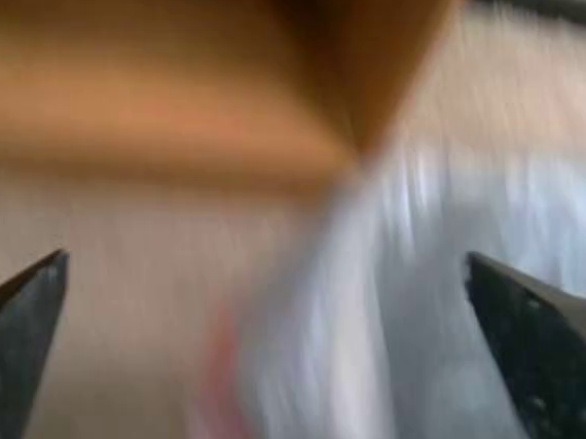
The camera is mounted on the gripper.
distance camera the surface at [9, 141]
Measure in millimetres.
371 mm
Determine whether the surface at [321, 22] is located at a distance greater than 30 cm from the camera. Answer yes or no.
yes
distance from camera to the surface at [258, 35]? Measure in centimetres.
50.1 cm
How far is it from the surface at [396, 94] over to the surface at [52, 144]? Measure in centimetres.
28.0 cm
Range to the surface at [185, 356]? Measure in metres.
0.391 m
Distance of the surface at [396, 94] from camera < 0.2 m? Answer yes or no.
no
